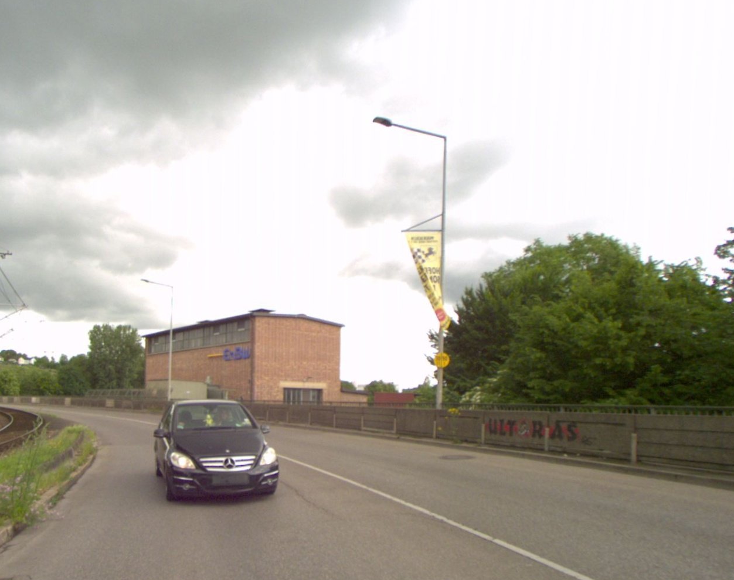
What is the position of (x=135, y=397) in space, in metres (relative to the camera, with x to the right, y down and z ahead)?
(-21.52, 9.51, 45.51)

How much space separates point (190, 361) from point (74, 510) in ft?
161

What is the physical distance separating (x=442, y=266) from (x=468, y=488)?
11.0 metres

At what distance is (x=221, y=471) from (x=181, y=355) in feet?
170

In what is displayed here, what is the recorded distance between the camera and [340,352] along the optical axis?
54294 mm

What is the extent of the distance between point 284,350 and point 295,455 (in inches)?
1387

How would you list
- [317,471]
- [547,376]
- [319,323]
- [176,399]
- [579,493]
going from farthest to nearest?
1. [319,323]
2. [176,399]
3. [547,376]
4. [317,471]
5. [579,493]

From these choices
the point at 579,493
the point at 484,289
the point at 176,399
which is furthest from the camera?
the point at 176,399

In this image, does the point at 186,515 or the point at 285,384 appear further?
the point at 285,384

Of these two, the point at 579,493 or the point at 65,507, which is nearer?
the point at 65,507

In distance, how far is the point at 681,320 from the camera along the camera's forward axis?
18876 millimetres

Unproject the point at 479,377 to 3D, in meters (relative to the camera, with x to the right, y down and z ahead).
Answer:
(5.23, 4.43, 27.99)

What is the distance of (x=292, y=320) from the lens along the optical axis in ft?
164

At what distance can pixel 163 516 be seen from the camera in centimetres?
689

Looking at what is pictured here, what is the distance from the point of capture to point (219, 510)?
7.38m

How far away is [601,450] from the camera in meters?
11.4

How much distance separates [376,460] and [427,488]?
4.04m

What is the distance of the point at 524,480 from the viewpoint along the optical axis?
10325 millimetres

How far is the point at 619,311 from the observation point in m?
21.3

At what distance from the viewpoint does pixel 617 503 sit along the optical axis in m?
8.34

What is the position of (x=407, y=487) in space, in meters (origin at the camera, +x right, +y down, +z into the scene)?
(0.69, 3.50, 9.46)

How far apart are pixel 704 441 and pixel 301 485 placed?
658cm

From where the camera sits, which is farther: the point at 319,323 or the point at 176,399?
the point at 319,323
